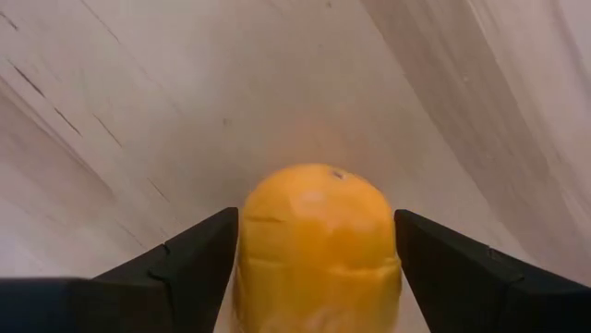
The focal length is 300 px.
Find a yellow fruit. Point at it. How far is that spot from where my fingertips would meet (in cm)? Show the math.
Where the fingertips would meet: pixel (322, 219), depth ≈ 10.9 cm
Yellow fruit: pixel (317, 283), depth ≈ 9.0 cm
Forward = object depth − fingertip depth = 9.0 − 10.9 = -1.9 cm
Right of the fingertips ≈ -0.3 cm
Down from the fingertips ≈ 1.6 cm
Total distance = √(forward² + right² + down²) = √((-1.9)² + (-0.3)² + 1.6²) = 2.5 cm
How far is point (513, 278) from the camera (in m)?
0.06
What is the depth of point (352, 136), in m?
0.11
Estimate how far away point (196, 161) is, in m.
0.11
